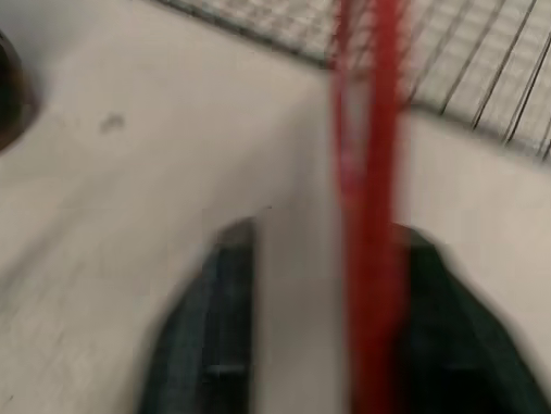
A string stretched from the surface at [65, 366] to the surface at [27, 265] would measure 33 millimeters.
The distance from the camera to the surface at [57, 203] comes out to 137 millimeters.
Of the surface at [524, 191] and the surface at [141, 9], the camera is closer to the surface at [524, 191].
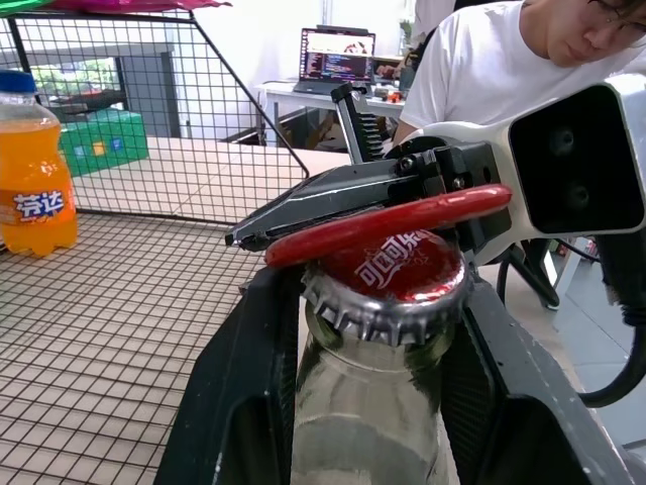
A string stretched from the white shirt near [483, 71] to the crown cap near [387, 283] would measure 864 millimeters.
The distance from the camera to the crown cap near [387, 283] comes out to 69 millimeters.
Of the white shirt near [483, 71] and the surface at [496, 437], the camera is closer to the surface at [496, 437].
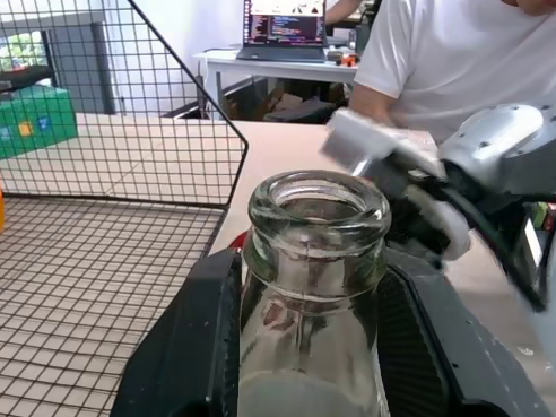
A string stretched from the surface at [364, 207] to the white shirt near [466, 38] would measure 929 millimeters.
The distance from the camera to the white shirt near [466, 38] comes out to 888 millimeters.
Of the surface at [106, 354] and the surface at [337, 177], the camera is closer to the surface at [337, 177].
